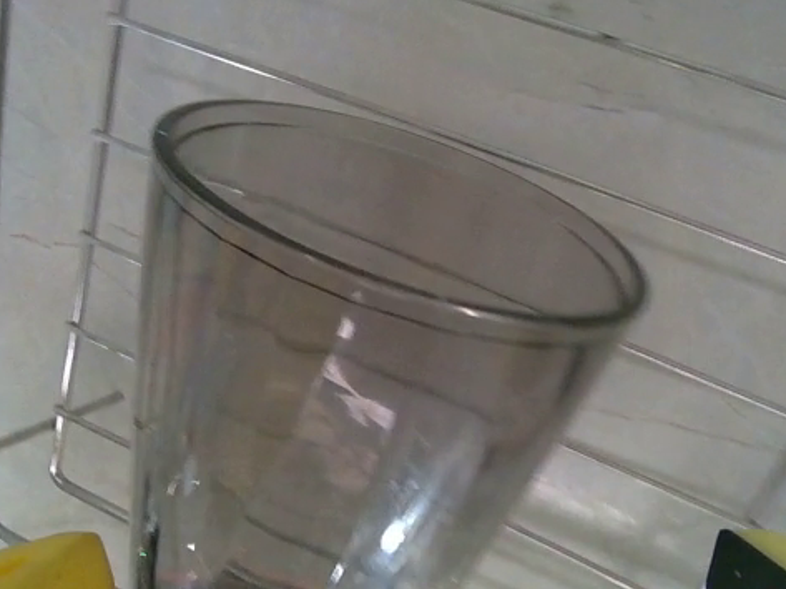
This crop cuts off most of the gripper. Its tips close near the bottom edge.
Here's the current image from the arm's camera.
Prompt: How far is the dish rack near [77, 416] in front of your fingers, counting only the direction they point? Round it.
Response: 0.13 m

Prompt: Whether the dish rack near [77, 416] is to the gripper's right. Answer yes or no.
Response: no

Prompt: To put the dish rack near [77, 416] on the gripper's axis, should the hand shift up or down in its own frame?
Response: down

